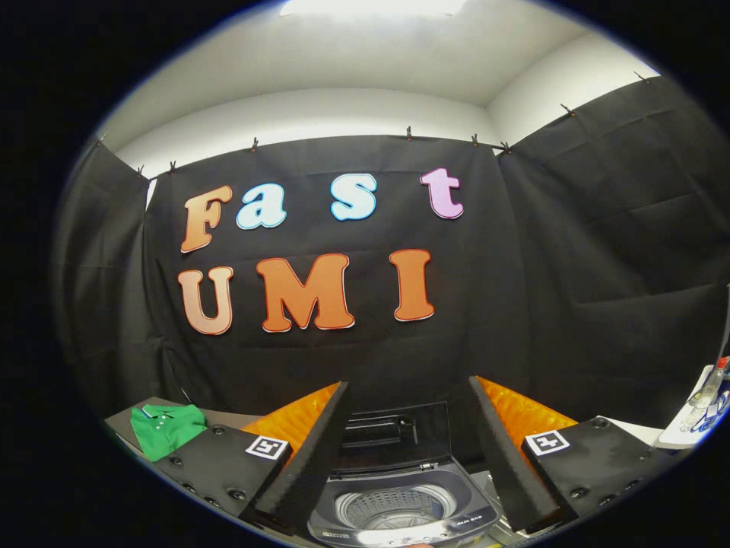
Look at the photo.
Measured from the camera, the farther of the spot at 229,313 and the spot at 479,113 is the spot at 479,113.
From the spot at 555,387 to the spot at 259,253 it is 1.440m.
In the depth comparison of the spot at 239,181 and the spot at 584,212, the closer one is the spot at 584,212.
